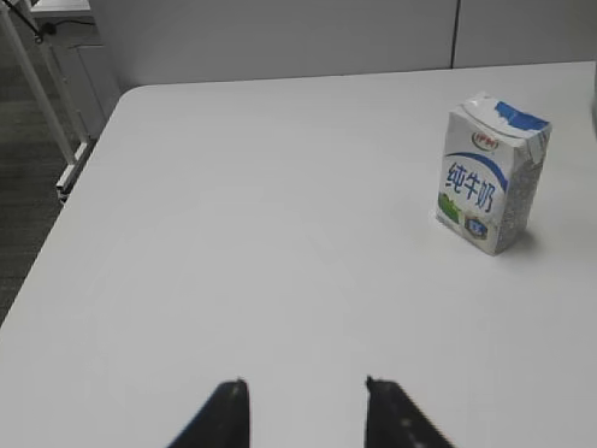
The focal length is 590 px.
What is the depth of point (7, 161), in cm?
180.3
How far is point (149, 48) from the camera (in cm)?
67.6
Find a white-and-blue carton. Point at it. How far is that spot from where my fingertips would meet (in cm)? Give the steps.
Where the fingertips would meet: at (306, 441), depth ≈ 12.0 cm
White-and-blue carton: at (489, 176), depth ≈ 42.5 cm
Forward = object depth − fingertip depth = 42.5 − 12.0 = 30.5 cm
Right of the fingertips ≈ 13.8 cm
Down from the fingertips ≈ -10.0 cm
Straight-line distance = √(forward² + right² + down²) = √(30.5² + 13.8² + (-10.0)²) = 34.9 cm
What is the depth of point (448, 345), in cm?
41.2
